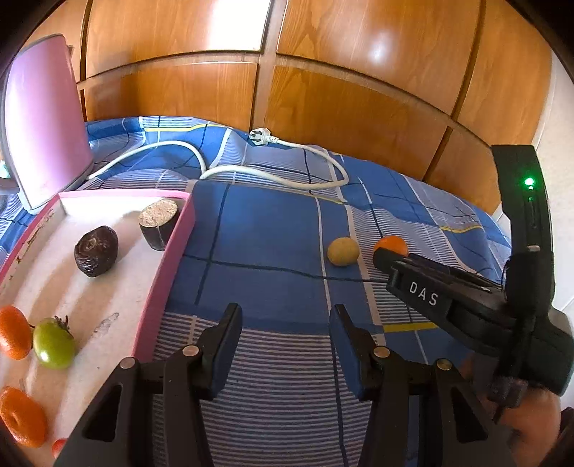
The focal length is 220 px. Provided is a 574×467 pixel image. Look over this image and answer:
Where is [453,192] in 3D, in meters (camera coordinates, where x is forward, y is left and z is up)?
(0.434, -0.434, 0.151)

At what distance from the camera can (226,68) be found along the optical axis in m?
0.26

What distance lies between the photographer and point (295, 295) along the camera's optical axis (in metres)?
0.16

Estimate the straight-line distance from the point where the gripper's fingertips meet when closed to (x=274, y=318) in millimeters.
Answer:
21

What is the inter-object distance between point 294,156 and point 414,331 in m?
0.27

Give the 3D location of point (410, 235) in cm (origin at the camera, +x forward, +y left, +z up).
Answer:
(24.8, -15.9, 1.9)

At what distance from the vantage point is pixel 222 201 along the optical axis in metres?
0.20

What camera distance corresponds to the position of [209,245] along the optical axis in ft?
0.58

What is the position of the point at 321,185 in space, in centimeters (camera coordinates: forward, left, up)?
(22.3, -3.8, 6.7)

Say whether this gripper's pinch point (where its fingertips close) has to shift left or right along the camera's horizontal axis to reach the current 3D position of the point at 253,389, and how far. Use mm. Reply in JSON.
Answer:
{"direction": "left", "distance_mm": 18}

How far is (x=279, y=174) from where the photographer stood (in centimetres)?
26.4

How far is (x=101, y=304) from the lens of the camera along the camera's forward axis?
11.3 cm

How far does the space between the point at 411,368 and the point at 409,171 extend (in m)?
0.46

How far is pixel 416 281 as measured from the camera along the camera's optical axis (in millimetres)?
98

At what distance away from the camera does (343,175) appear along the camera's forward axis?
0.968 feet

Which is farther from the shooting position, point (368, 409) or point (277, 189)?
point (277, 189)

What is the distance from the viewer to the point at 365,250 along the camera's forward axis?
214 mm

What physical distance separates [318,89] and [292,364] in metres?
0.38

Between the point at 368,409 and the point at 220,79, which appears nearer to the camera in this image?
the point at 368,409

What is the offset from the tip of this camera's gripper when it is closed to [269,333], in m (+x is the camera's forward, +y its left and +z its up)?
(0.007, 0.010, -0.020)

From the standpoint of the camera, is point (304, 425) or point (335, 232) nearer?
point (304, 425)

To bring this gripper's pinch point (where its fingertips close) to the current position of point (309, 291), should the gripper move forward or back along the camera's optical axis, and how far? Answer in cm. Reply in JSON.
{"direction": "forward", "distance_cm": 3.7}

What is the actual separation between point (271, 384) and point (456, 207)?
0.47 meters

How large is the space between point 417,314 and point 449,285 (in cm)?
11.0

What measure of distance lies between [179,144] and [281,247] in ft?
0.82

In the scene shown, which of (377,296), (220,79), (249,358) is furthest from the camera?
(220,79)

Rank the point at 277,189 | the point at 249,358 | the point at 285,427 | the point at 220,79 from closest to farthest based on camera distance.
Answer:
the point at 285,427, the point at 249,358, the point at 277,189, the point at 220,79
